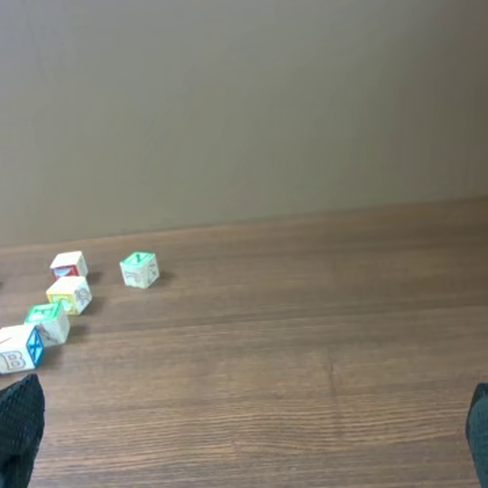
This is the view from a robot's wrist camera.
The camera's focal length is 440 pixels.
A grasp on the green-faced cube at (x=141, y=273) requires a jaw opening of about 4.0 cm.
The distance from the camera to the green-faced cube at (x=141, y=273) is 48.8 cm.
